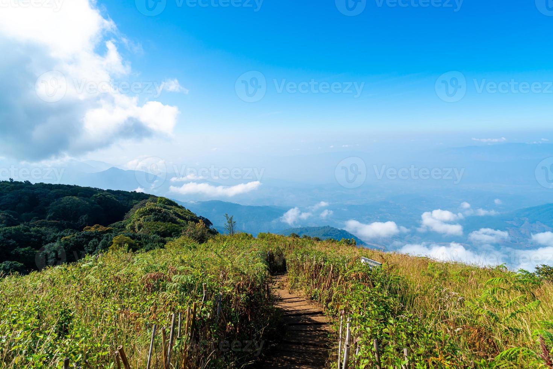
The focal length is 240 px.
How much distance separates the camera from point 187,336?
345 cm

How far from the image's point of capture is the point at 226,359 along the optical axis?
4.08 meters

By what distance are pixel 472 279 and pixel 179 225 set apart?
23898mm

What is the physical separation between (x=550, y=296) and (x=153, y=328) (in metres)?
7.55

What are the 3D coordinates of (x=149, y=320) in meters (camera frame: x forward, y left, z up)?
(3.67, 1.93, -2.07)

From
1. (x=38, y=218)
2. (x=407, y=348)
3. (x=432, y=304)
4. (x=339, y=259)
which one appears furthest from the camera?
(x=38, y=218)

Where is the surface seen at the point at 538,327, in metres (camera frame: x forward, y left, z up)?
(3.82, -4.16, -2.26)

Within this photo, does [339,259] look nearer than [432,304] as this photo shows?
No

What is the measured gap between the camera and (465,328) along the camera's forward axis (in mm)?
3863

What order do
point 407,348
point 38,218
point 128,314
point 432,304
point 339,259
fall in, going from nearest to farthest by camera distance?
point 407,348 < point 128,314 < point 432,304 < point 339,259 < point 38,218

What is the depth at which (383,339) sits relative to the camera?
3.17m

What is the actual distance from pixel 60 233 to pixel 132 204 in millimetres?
19834

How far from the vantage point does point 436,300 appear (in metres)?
5.14

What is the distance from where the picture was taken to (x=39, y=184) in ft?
117

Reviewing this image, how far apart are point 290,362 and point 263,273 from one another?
1.86 meters

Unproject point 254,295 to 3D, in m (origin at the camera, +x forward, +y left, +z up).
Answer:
(5.05, 0.45, -2.32)

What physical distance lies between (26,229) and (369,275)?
27.5 metres

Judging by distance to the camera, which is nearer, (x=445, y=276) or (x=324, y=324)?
(x=324, y=324)

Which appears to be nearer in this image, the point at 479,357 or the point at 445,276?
the point at 479,357

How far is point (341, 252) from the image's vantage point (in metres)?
10.2

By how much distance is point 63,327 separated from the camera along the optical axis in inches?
142

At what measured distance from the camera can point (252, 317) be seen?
493 cm

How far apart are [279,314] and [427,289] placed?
3.58 metres
